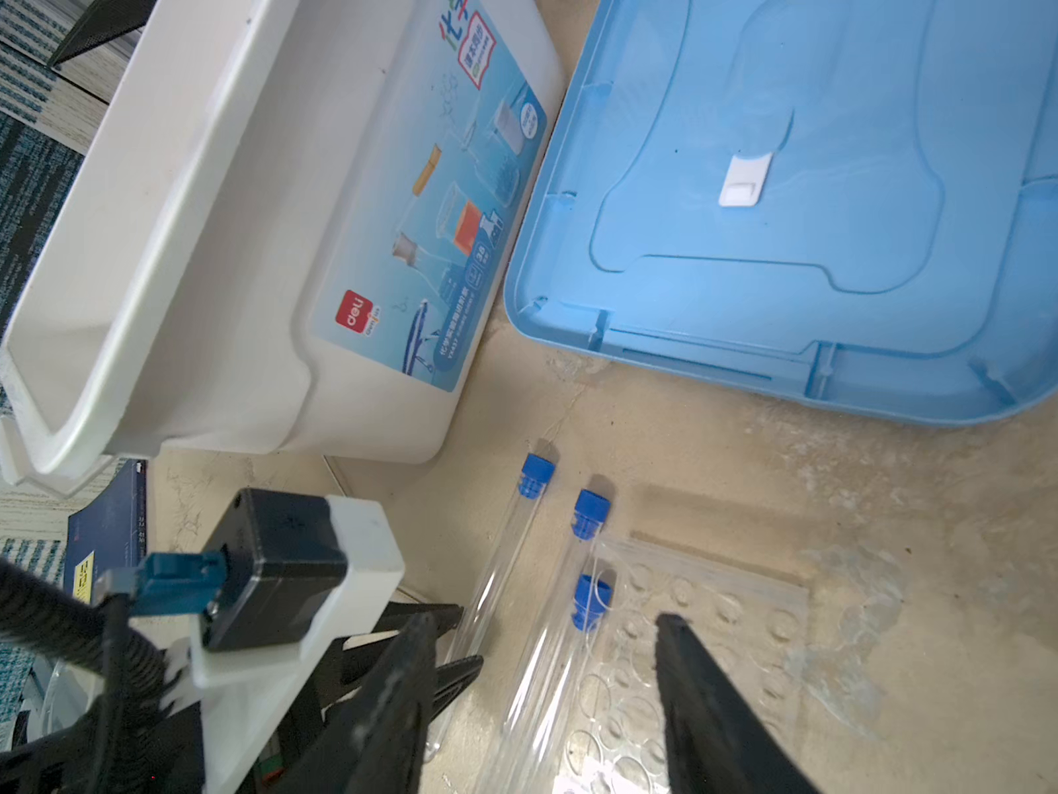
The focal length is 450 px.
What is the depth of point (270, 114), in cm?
16.1
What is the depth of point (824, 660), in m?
0.16
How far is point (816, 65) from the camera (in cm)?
21.7
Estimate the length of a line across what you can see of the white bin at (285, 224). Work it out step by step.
True span ≈ 28.3 cm
Opposite edges: (45, 246), (512, 246)
Span in pixels = 512 - 45 = 467 px
